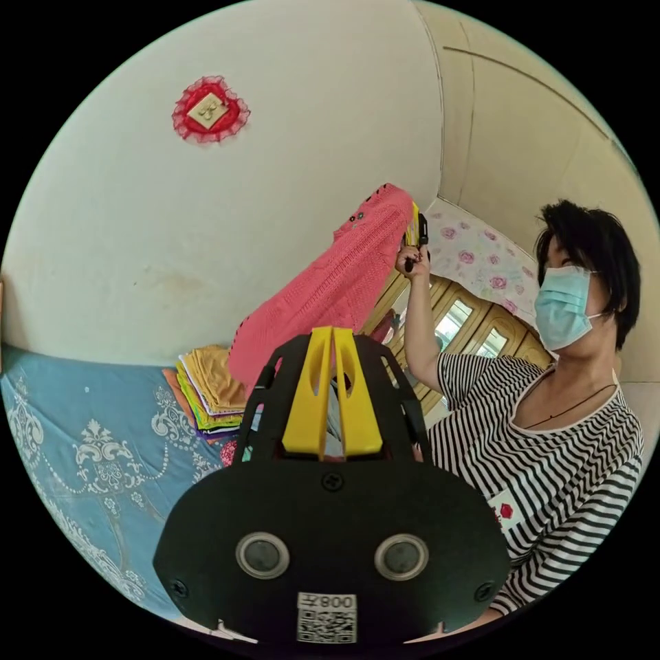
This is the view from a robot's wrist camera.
- How much distance separates the camera from the point at 383,302? Measure in metres. Digits only.
= 1.27
